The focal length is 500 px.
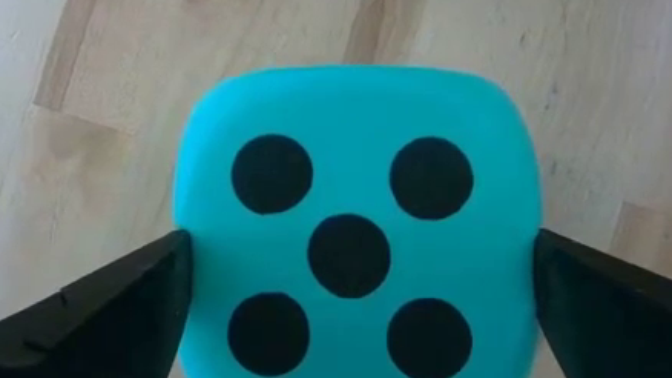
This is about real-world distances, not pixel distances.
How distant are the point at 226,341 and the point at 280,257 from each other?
21 mm

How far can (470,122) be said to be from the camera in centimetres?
10.2

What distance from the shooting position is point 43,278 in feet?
0.606

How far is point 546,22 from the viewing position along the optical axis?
0.179 metres

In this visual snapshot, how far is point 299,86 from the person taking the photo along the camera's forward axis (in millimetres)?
103

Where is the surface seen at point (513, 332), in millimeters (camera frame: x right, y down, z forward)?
(35, 29, 102)

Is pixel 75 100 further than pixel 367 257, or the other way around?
pixel 75 100

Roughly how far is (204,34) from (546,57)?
0.126 metres

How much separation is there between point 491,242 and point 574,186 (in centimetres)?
9.6

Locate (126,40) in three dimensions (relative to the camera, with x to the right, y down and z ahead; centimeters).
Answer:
(-8.0, -5.6, 18.3)

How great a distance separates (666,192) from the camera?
0.179 metres

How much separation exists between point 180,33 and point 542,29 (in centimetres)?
13.4

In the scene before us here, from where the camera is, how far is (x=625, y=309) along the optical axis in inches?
3.11

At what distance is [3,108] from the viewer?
18.4 cm

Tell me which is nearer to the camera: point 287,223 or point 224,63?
point 287,223

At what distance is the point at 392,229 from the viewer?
10.2 cm

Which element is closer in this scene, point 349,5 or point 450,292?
point 450,292

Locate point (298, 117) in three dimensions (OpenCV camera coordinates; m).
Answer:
(-0.008, -0.015, 0.102)

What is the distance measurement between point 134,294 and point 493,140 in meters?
0.073

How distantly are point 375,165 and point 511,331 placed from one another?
0.043m

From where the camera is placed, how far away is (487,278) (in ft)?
0.334
